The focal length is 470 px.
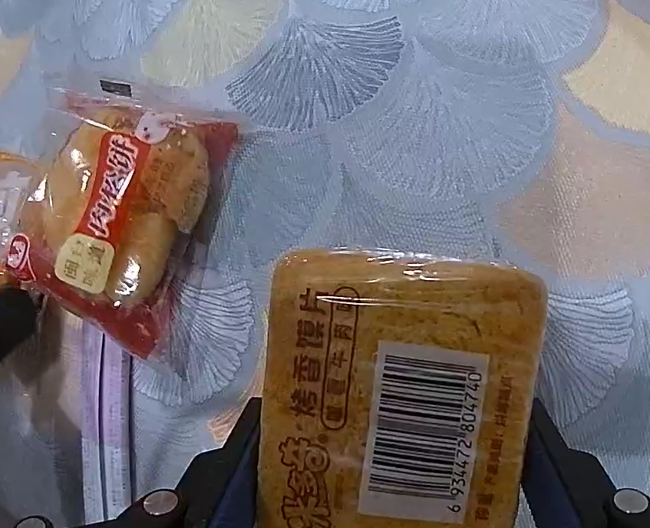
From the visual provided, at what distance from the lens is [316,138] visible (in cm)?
12.0

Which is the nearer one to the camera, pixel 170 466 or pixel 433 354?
pixel 433 354

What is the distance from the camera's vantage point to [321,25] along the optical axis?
0.409 ft

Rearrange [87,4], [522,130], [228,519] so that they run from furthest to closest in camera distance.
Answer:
[87,4] → [522,130] → [228,519]

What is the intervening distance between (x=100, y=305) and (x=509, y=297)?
0.09 m

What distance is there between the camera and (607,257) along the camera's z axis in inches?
3.79

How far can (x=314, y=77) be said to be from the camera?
123 mm

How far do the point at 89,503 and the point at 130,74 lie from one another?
0.475 feet

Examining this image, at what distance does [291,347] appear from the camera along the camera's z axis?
0.09 metres

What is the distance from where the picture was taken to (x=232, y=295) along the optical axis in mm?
122

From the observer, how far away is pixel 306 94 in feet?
0.40

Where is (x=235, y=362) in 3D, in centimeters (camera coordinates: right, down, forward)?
(-2.3, 2.5, 12.0)

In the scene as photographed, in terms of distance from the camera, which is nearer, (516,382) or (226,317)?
(516,382)

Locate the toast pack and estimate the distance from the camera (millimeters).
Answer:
(396, 411), 82 millimeters

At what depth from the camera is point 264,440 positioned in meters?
0.09

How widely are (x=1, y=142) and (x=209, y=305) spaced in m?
0.13

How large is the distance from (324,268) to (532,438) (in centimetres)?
5.4

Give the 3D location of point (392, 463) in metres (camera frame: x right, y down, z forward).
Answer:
(0.012, 0.037, 0.081)
